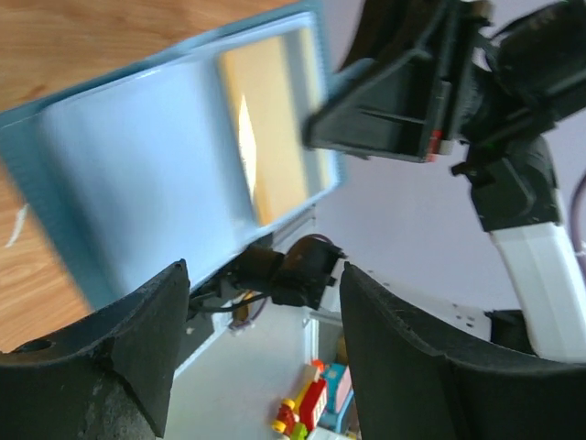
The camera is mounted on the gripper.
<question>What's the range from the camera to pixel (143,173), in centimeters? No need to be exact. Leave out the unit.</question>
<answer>15</answer>
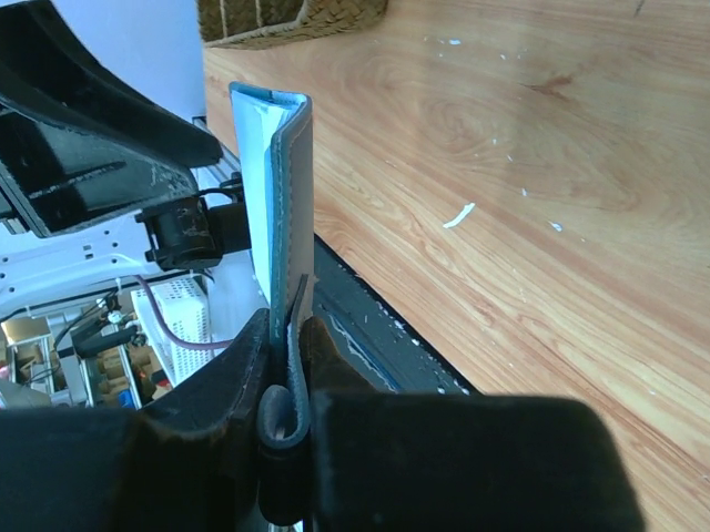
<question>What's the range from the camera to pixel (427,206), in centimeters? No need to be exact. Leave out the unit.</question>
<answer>34</answer>
